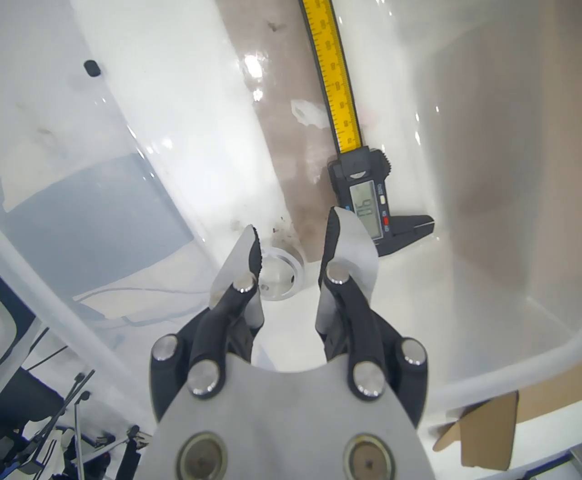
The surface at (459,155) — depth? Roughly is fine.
About 13 centimeters
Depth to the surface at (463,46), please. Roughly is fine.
About 10 centimeters
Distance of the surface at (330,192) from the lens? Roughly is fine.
About 15 centimeters
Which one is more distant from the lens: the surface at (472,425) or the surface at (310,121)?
The surface at (472,425)
